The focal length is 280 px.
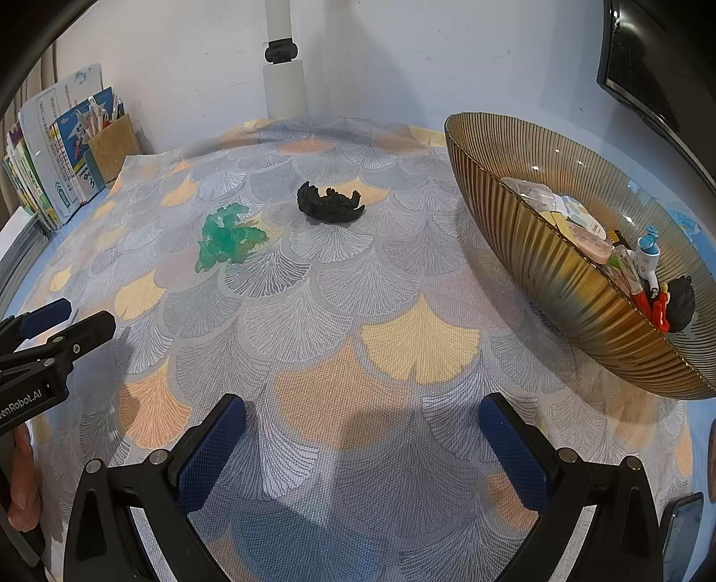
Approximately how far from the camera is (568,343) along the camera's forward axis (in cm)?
12.5

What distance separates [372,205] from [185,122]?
413mm

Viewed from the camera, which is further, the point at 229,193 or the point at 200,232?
the point at 229,193

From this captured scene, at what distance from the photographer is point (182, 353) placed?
125mm

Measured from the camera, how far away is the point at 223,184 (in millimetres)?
213

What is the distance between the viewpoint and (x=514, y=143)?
18.0 cm

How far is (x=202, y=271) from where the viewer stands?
0.161 m

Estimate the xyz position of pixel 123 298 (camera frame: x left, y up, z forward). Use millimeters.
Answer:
(177, 14, 149)

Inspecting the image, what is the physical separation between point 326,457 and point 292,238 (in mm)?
136

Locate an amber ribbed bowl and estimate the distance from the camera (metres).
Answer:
(560, 286), 0.077 metres

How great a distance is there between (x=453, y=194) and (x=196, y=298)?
21.1 cm

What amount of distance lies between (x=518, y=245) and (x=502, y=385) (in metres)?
0.065

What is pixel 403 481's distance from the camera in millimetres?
93

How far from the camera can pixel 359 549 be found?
7.7 cm

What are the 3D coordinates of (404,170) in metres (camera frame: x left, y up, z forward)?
(-0.041, 0.136, 0.231)

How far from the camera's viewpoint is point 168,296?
149 mm

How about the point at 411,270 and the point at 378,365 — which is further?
the point at 411,270

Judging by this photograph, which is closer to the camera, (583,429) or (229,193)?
(583,429)
